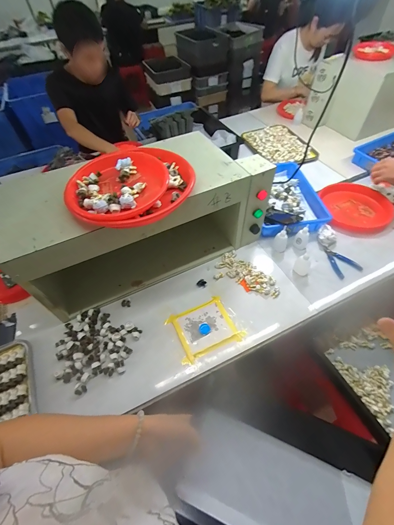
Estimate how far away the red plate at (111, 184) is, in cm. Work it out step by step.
Edges: (66, 206), (166, 168)
Physical size: about 24.0 cm
Apparent size = sqrt((166 - 66)^2 + (206 - 168)^2) = 107 px
Focal length: about 240 px
Distance from the camera = focal length * physical size / apparent size = 240 * 24.0 / 107 = 53.8 cm
